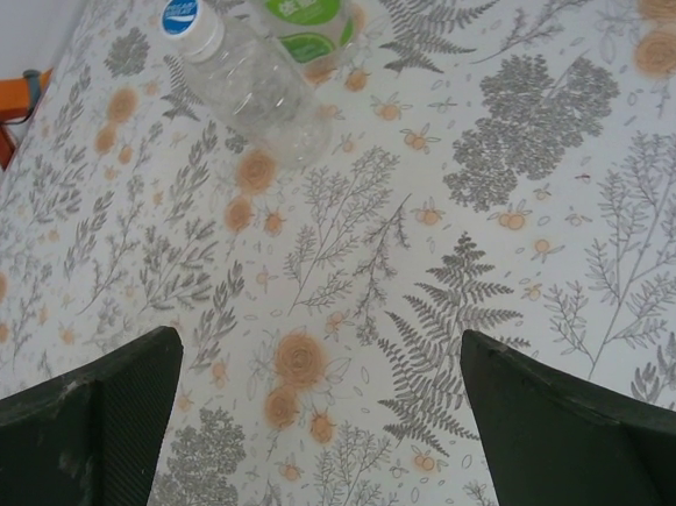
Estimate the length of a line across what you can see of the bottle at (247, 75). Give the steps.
Real span ~ 5.8 cm
Endpoints: (213, 110), (275, 48)
Span in the image = sqrt((275 - 213)**2 + (110 - 48)**2) = 88 px
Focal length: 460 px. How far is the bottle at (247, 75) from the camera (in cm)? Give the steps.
Distance = focal length * real span / span in the image = 460 * 5.8 / 88 = 30.3 cm
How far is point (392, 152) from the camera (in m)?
0.363
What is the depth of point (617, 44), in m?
0.310
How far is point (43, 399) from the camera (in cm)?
8.2
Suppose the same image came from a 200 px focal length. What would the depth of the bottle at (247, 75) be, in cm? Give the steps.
Distance = focal length * real span / span in the image = 200 * 5.8 / 88 = 13.2 cm
